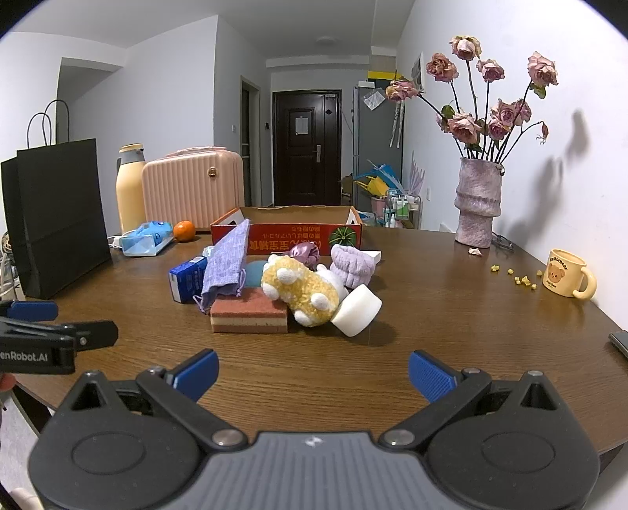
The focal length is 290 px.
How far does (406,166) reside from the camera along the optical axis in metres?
2.643

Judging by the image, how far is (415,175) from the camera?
2305 millimetres

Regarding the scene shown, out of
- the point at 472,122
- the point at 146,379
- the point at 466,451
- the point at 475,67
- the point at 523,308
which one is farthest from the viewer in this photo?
the point at 475,67

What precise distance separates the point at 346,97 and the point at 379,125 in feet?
6.103

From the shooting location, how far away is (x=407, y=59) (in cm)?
220.3

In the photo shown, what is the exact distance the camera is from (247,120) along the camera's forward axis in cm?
367.3

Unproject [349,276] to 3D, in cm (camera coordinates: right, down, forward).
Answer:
(5.5, -1.1, 46.0)

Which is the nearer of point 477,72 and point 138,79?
point 477,72

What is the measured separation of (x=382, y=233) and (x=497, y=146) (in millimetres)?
398

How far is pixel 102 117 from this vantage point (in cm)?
249.4

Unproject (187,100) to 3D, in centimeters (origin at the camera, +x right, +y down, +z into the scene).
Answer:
(-134.6, -192.6, 241.2)

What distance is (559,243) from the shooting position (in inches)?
21.26

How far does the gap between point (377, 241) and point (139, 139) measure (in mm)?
3270

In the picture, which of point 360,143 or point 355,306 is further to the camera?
point 360,143

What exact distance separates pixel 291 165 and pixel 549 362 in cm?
494.4

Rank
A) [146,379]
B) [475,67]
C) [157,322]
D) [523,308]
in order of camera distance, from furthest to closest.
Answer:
[475,67]
[523,308]
[157,322]
[146,379]

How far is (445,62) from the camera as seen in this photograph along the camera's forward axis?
17.92 inches

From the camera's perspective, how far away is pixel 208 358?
0.391ft

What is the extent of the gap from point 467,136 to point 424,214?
162.0 centimetres

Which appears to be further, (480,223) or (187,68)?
(187,68)

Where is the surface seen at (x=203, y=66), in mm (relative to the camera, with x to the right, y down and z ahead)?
(-1152, -2249, 2244)

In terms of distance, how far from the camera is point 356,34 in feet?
8.794

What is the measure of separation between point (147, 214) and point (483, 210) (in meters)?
0.954
